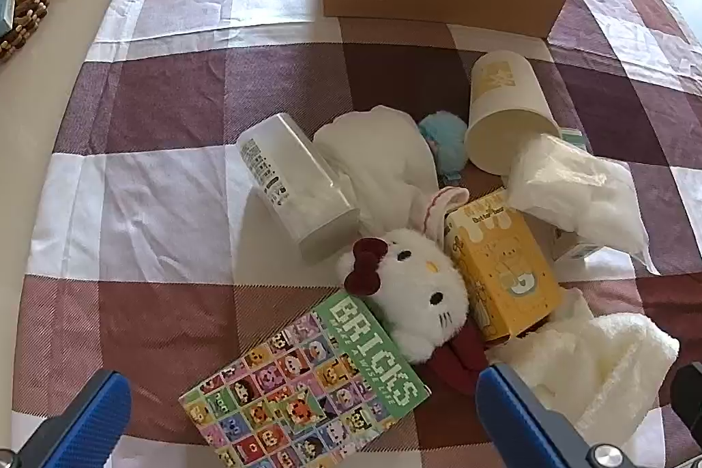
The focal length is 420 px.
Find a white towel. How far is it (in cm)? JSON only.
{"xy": [597, 372], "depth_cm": 17.5}
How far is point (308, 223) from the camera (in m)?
0.217
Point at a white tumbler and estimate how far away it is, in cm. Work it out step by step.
Location: (296, 187)
Edge pixels: (271, 206), (327, 166)
Size in pixels = sqrt((327 - 271)**2 + (206 - 166)**2) = 69 px
Actual size ~ 3.8 cm
Distance from the camera = focal length * actual size / size in pixels = 420 * 3.8 / 69 = 23.1 cm
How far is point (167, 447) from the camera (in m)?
0.235
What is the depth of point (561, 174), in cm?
19.8
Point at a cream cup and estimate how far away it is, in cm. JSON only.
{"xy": [508, 111], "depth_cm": 22.1}
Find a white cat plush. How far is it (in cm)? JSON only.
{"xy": [412, 288], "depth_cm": 20.6}
